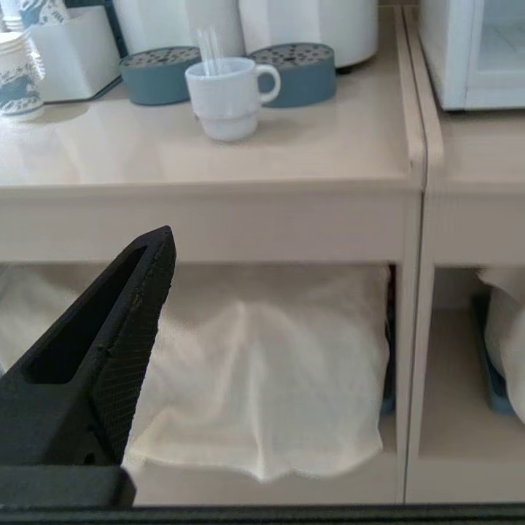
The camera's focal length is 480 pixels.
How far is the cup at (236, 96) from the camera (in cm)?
52.8
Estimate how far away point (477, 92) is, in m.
0.512
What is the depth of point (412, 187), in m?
0.442
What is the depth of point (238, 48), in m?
0.752
